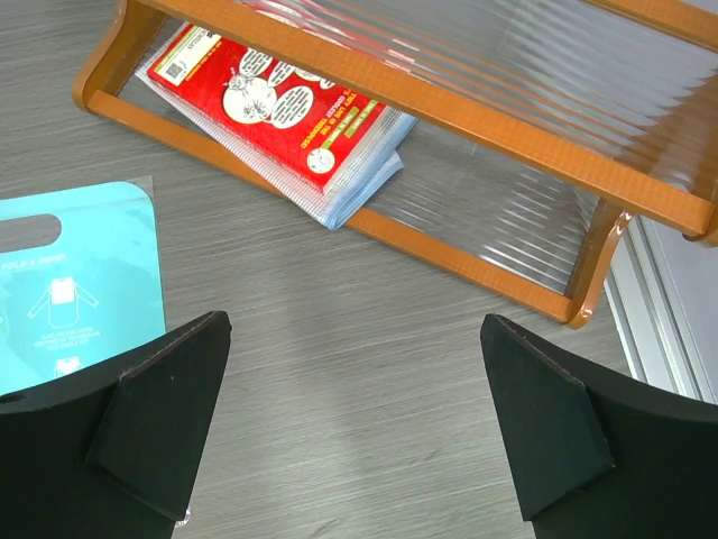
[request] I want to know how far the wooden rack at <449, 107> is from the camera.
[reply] roughly 0.258 m
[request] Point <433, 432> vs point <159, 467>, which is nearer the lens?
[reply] point <159, 467>
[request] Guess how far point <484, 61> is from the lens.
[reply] roughly 0.338 m
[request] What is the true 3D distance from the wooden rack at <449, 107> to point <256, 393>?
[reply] roughly 0.270 m
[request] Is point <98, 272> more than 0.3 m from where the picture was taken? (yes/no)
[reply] yes
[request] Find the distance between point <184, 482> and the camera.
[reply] roughly 0.113 m
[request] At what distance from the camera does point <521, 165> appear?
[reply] roughly 0.418 m
